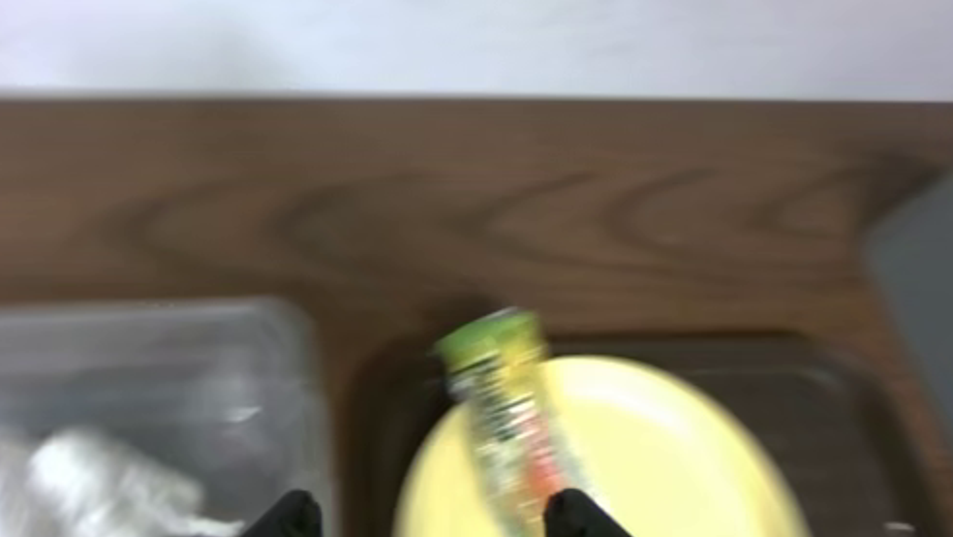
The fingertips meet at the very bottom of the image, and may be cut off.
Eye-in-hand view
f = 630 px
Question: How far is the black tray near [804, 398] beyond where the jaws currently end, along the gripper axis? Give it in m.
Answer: That'd be 0.223 m.

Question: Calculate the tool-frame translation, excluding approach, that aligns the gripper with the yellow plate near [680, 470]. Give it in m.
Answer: Move the gripper 0.126 m to the right and 0.142 m down.

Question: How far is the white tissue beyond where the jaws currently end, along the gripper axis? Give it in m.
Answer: That'd be 0.117 m.

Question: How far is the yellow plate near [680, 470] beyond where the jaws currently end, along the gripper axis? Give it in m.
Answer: That'd be 0.173 m.

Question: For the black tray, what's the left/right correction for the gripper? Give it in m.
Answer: Approximately 0.213 m to the right.

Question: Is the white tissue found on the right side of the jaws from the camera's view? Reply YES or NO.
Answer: NO

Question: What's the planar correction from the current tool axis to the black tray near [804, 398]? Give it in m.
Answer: Aligning the claw with the black tray near [804, 398] in the gripper frame takes 0.213 m to the right and 0.133 m down.

